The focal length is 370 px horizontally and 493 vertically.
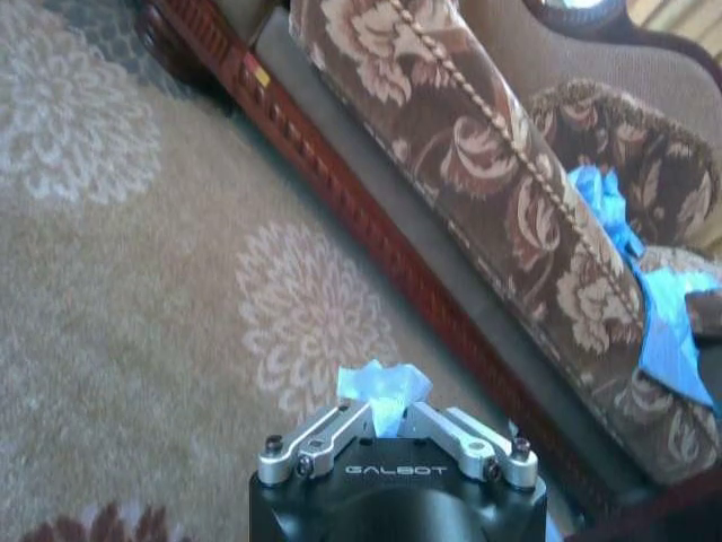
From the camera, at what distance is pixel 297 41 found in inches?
25.96

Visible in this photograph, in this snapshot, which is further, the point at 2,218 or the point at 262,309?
the point at 262,309

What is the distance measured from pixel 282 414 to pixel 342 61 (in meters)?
0.457

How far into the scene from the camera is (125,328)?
1.534 feet

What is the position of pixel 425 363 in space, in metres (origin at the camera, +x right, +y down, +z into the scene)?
(0.163, 0.178, 0.988)

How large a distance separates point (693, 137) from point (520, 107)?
108.0cm

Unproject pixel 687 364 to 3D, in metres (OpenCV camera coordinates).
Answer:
(0.771, 0.161, 0.870)

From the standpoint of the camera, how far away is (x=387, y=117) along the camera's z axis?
2.182ft

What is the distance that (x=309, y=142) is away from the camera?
774 millimetres

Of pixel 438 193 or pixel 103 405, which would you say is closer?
pixel 103 405

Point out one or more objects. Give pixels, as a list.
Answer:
- blue film (384, 392)

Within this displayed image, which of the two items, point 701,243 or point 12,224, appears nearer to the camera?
point 12,224

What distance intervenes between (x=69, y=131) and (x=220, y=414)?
1.269 feet

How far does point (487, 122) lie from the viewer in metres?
0.670

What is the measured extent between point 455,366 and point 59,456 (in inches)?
36.62

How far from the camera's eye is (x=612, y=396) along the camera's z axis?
84.0cm

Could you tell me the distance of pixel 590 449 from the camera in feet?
3.318

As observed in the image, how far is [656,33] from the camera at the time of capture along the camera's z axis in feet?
4.810
